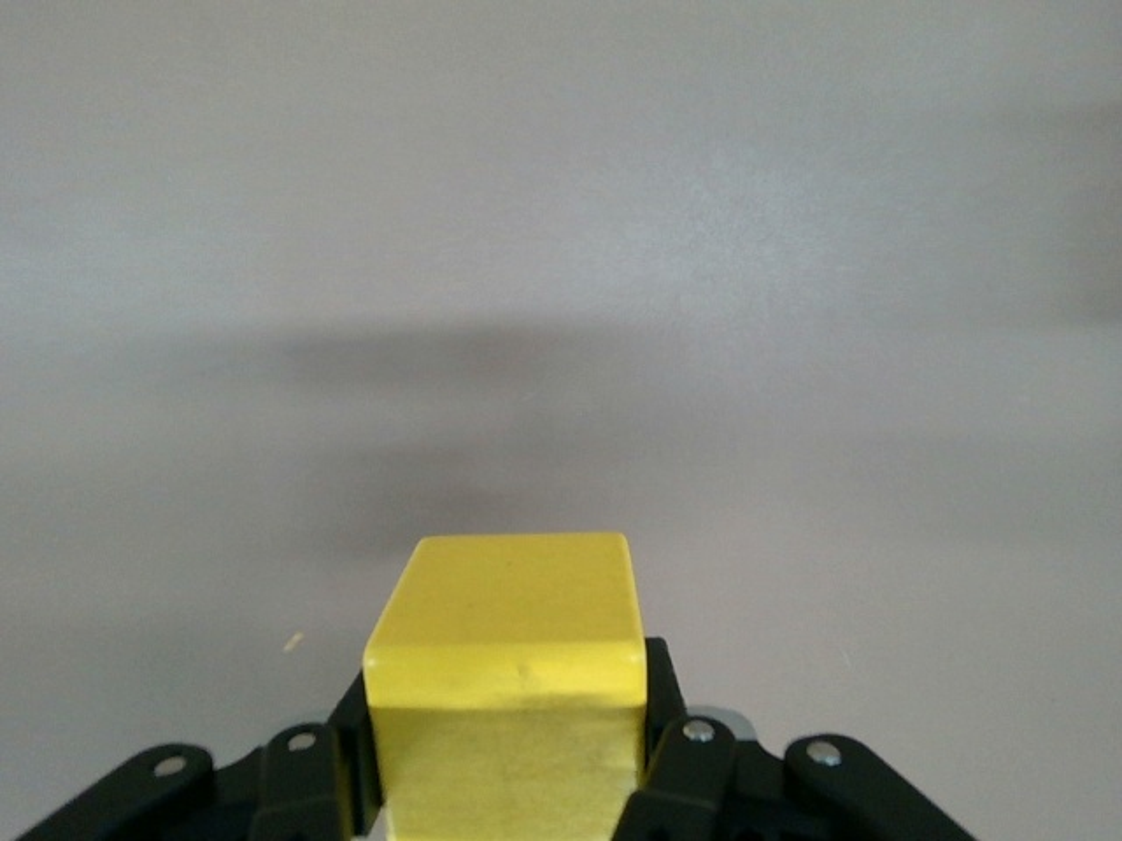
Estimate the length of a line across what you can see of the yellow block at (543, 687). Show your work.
Actual size ≈ 5.0 cm
Endpoints: (367, 687), (644, 687)
Apparent size = 644 − 367 = 277 px
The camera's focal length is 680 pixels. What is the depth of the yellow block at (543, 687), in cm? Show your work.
Distance = focal length × actual size ÷ apparent size = 680 × 5.0 ÷ 277 = 12.3 cm
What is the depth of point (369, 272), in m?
0.343
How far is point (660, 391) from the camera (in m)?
0.347
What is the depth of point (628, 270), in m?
0.337
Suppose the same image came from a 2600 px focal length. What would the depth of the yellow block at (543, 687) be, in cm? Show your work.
Distance = focal length × actual size ÷ apparent size = 2600 × 5.0 ÷ 277 = 46.9 cm
